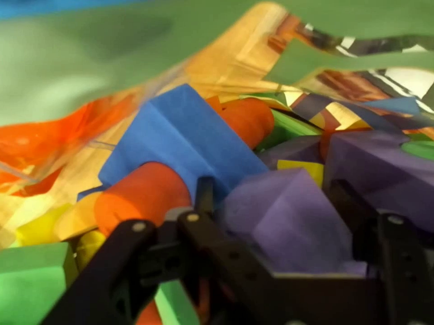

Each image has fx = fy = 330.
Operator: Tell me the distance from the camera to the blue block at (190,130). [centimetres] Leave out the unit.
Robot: 17.1
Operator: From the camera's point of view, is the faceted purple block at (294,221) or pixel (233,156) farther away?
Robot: pixel (233,156)
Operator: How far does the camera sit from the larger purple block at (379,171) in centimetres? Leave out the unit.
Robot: 15.3
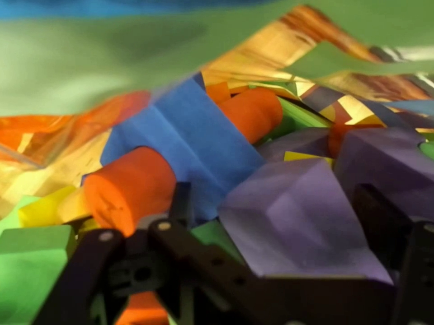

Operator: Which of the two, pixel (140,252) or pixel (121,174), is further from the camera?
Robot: pixel (121,174)
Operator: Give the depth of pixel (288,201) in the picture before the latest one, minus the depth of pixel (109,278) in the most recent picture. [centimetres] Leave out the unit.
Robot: 4.8
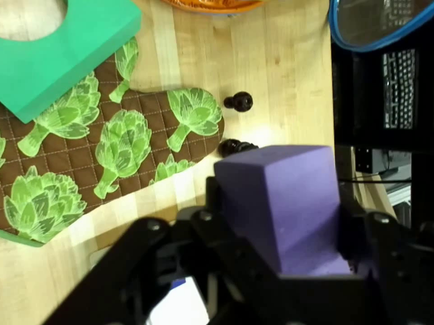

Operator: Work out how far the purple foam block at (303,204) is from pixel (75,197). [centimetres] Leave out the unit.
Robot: 28.5
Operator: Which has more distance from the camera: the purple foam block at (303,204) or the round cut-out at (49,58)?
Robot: round cut-out
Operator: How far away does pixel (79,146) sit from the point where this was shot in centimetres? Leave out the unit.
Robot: 34.9
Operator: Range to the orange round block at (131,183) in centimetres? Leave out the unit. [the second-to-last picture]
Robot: 16.0
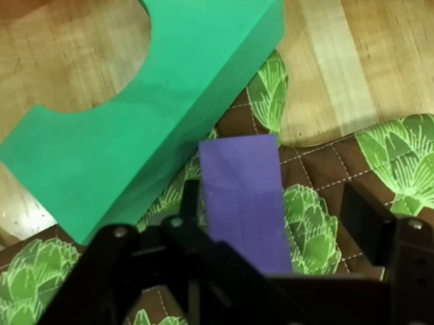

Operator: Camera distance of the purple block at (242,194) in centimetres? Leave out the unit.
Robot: 15.7
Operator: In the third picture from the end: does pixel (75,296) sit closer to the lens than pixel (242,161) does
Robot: yes
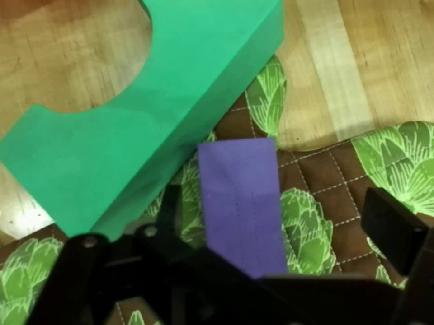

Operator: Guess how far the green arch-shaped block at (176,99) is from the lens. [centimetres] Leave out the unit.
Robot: 16.5
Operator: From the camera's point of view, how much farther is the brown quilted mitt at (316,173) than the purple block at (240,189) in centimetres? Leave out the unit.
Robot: 3.8
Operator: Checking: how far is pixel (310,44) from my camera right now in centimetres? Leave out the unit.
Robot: 22.2
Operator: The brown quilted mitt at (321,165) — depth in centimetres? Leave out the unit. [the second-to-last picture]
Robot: 19.4
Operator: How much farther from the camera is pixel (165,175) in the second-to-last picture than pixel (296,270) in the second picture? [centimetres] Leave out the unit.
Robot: 5.4
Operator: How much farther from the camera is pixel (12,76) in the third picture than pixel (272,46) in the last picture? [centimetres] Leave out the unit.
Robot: 9.3
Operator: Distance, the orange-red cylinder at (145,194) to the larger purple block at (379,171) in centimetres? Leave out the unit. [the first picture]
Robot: 11.1
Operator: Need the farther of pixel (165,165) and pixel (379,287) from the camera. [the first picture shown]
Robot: pixel (165,165)
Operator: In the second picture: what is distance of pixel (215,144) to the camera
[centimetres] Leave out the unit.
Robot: 16.9
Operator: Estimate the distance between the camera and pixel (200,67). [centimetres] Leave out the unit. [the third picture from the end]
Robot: 42.0
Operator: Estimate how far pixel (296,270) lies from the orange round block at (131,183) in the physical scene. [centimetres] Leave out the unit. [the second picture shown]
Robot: 8.5
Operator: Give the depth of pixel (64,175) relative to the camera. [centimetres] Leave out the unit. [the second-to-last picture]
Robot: 16.2
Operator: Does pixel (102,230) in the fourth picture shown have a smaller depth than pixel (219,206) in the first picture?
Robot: yes
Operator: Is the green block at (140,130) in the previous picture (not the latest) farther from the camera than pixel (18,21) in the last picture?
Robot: no
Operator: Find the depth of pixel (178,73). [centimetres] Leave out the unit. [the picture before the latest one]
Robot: 16.6
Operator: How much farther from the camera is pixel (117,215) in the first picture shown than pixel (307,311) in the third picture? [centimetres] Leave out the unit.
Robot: 8.3
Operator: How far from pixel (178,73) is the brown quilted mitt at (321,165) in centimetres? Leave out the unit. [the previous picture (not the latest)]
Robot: 9.7
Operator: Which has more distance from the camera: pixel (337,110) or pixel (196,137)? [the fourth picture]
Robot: pixel (337,110)
